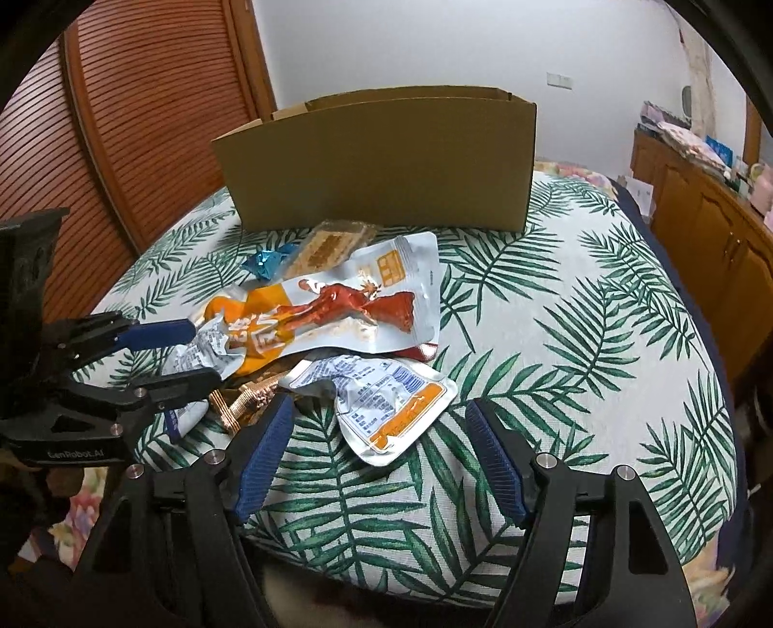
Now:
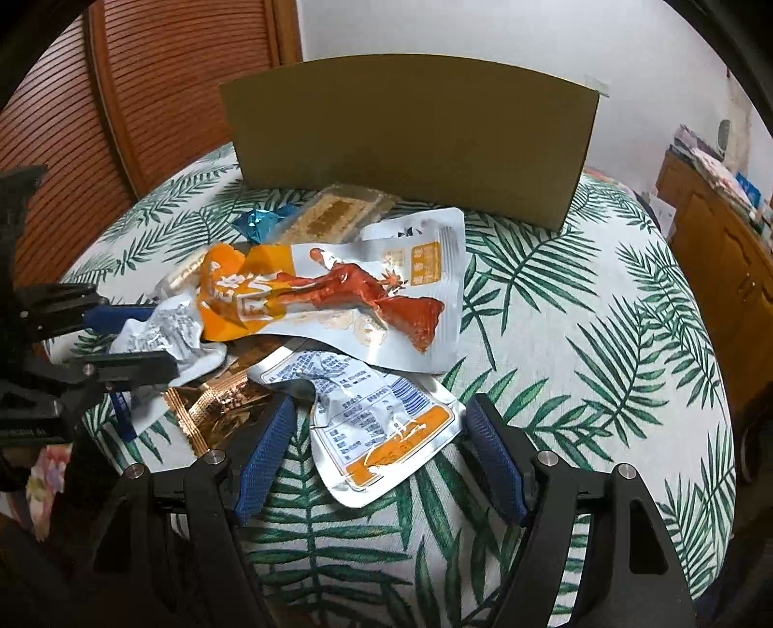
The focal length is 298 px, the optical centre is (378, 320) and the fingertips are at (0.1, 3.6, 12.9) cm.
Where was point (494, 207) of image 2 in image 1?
[463, 221]
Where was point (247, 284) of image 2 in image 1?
[255, 323]
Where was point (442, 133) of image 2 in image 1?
[408, 165]
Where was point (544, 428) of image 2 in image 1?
[522, 392]
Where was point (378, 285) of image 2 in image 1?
[360, 294]
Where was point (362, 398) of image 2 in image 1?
[371, 385]
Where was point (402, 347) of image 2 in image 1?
[391, 333]
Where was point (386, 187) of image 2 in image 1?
[369, 218]
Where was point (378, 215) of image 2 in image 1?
[364, 243]
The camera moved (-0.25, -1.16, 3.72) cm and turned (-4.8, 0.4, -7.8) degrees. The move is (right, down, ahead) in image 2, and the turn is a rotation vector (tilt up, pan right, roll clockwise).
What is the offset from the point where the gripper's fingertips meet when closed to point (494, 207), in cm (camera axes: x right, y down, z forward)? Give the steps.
Same point in image 1: (463, 221)
Lens distortion: too large to triangulate
Depth by eye ≈ 21.0 cm
Right of the camera ≈ 9.2 cm
Down from the camera ≈ -8.8 cm
From the fingertips = (right, down, depth) - fingertips = (9.2, -8.8, 21.0) - (0.1, 3.6, 12.9) = (9.1, -12.4, 8.1) cm
Would closing now pinch that exact spot? no
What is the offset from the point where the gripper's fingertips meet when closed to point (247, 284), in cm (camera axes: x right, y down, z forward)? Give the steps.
Same point in image 1: (255, 323)
Lens distortion: too large to triangulate
Depth by eye ≈ 13.5 cm
Right of the camera ≈ -6.4 cm
Down from the camera ≈ -1.7 cm
From the fingertips = (right, down, depth) - fingertips = (-6.4, -1.7, 13.5) - (0.1, 3.6, 12.9) = (-6.5, -5.3, 0.6) cm
Would closing now pinch that exact spot? no
